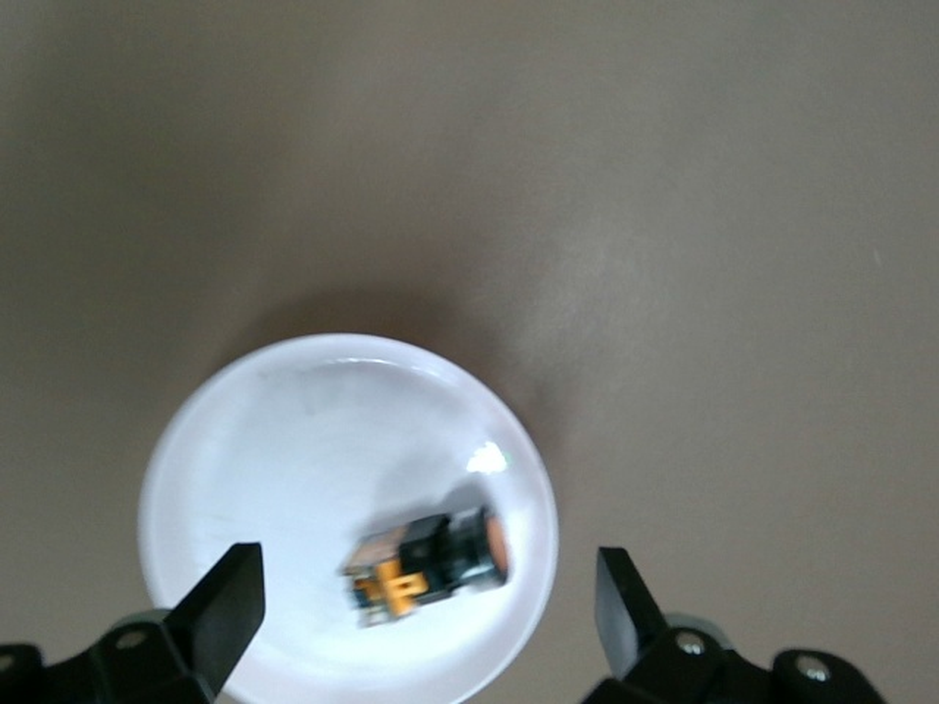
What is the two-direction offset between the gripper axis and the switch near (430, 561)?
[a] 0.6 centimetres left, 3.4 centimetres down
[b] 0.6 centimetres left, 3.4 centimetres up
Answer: a
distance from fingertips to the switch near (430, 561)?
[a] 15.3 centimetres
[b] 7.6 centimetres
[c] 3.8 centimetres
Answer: b
